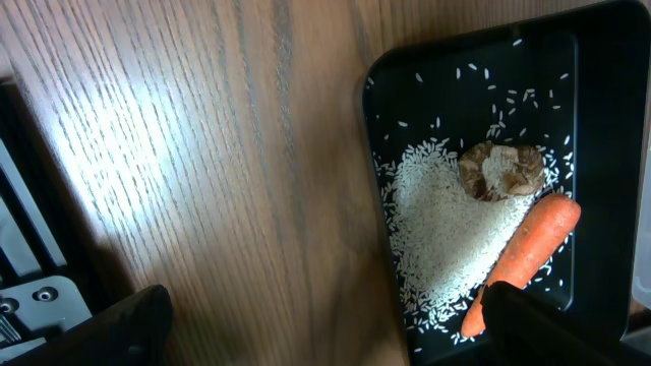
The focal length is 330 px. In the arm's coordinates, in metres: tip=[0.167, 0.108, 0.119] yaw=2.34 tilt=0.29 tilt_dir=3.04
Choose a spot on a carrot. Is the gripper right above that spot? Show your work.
Carrot: at (545, 228)
Going straight down, the gripper lands at: (282, 182)
Offset right in the image ≈ 0.188 m
Offset up in the image ≈ -0.036 m
Image right, in the arm's axes = (cos(yaw), sin(yaw)) = (cos(2.34), sin(2.34)) = (-0.696, 0.718)
Image up, in the arm's axes = (-sin(yaw), cos(yaw)) = (-0.718, -0.696)
Move = offset right * image right + offset up * image up = 0.188 * (-0.696, 0.718) + (-0.036) * (-0.718, -0.696) = (-0.105, 0.160) m
New position = tip + move = (0.167, 0.108) + (-0.105, 0.160) = (0.062, 0.268) m
Length of the move = sqrt((-0.105)^2 + 0.160^2) = 0.191 m
Lined up (within 0.02 m)? 0.191 >= 0.02, so no
